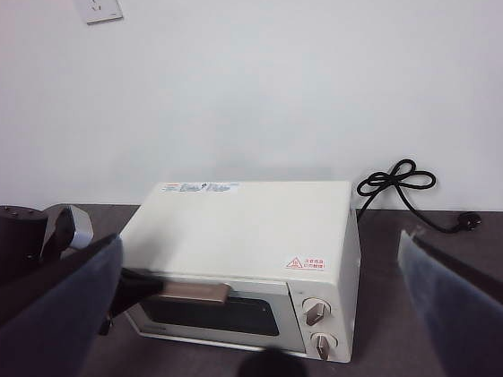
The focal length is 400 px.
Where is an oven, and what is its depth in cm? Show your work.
Location: (242, 221)
Edges: (240, 181), (240, 347)
Size in pixels = 347 - 181 = 166 px
Physical size ~ 26.3 cm
Distance from the camera = focal length * physical size / size in pixels = 400 * 26.3 / 166 = 63.4 cm
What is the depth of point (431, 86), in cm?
68.9
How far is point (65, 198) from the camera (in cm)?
107.6
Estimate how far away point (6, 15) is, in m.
0.786
